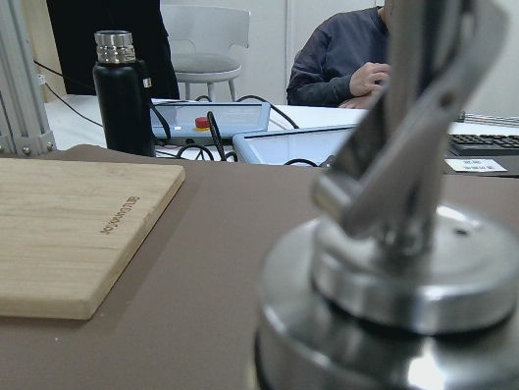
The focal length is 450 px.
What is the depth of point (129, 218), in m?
0.389
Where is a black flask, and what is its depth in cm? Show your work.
Pixel: (124, 88)
Endpoints: (96, 95), (148, 92)
Apparent size = √((148 − 96)² + (95 − 92)²) = 52 px
Actual size ≈ 7.3 cm
Depth = focal length × actual size ÷ apparent size = 450 × 7.3 ÷ 52 = 63.2 cm
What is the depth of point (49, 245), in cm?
34.9
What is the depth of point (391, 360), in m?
0.155
